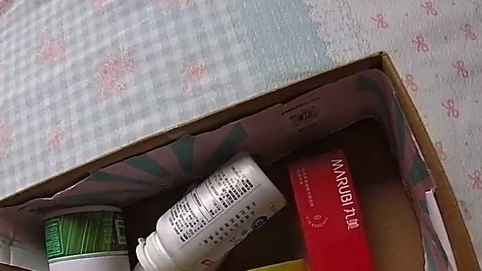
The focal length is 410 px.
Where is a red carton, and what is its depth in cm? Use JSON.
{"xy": [324, 192], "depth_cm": 26.8}
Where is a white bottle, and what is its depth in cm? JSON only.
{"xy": [217, 213], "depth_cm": 26.1}
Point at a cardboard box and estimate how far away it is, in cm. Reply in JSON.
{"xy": [354, 108], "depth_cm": 27.5}
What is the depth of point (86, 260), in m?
0.287
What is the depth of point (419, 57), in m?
0.306
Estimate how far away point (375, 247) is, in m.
0.283
